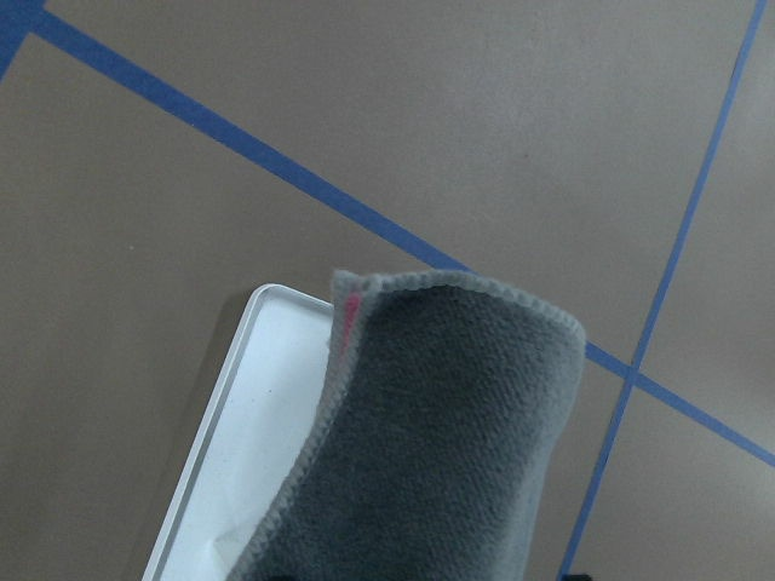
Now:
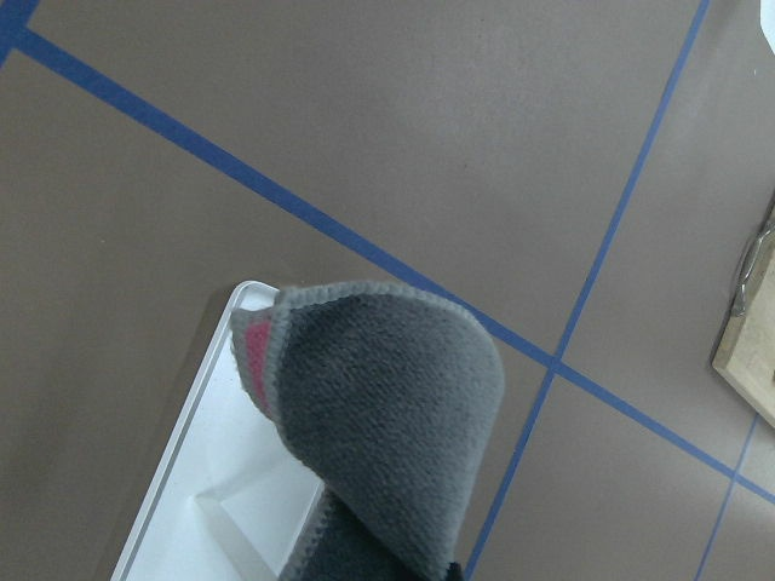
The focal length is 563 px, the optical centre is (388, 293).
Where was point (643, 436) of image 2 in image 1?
[731, 454]
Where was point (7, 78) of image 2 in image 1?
[23, 65]
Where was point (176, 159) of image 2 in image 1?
[211, 153]
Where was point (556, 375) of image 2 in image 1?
[634, 387]
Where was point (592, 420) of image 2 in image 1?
[675, 438]
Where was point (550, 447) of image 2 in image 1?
[631, 469]
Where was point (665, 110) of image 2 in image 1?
[736, 91]
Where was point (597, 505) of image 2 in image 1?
[685, 534]
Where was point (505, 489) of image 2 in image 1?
[584, 519]
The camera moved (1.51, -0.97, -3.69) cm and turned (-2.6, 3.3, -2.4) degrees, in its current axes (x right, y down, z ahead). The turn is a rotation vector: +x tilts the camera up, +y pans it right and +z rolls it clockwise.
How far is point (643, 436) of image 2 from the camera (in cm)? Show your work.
In image 1: (731, 454)
Lens distortion: small
With the camera's turn undone = (731, 454) rotated by (2.6, -3.3, 2.4) degrees = (678, 435)
Shift in x = 678 - 643 = 35 px
Pixels from centre = 678 - 388 = 290 px
Depth = (focal length * move right - pixels from centre * move ahead) / shift = (563 * 1.51 - 290 * (-3.69)) / 35 = (850.13 - (-1070.1)) / 35 = 1920.23 / 35 = 54.9 cm
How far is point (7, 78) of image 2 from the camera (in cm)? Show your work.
In image 1: (23, 65)
Lens distortion: small
With the camera's turn undone = (23, 65) rotated by (2.6, -3.3, 2.4) degrees = (-22, 8)
Shift in y = 8 - 78 = -70 px
Pixels from centre = 8 - 293 = -285 px
Depth = (focal length * move down - pixels from centre * move ahead) / shift = (563 * (-0.97) - (-285) * (-3.69)) / (-70) = (-546.11 - 1051.65) / (-70) = -1597.76 / (-70) = 22.8 cm
